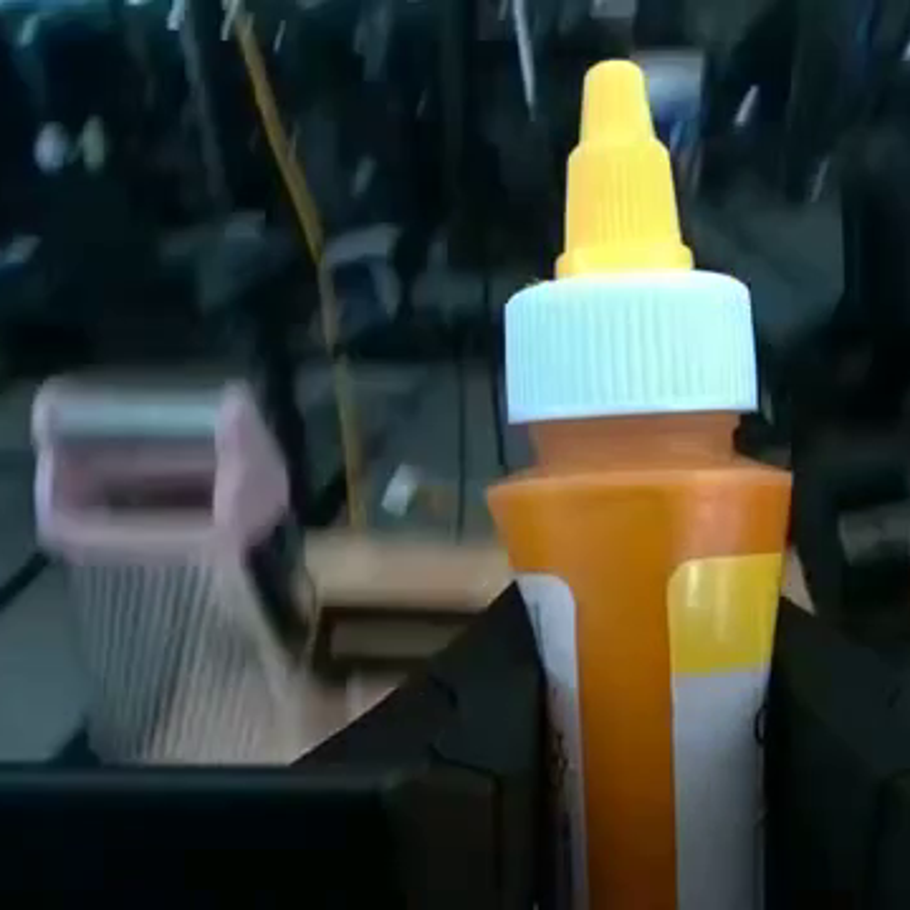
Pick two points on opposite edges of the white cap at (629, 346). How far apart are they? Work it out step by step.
Real size: about 1.3 cm
Opposite edges: (626, 274), (633, 413)
Size in pixels = sqrt((633 - 626)^2 + (413 - 274)^2) = 139 px
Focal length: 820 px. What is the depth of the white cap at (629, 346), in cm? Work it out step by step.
Distance from the camera = focal length * real size / size in pixels = 820 * 1.3 / 139 = 7.7 cm
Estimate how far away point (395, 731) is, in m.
0.063
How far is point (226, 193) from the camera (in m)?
3.030
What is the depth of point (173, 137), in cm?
298.5
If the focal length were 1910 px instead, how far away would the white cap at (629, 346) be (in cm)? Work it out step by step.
Distance from the camera = focal length * real size / size in pixels = 1910 * 1.3 / 139 = 17.9 cm
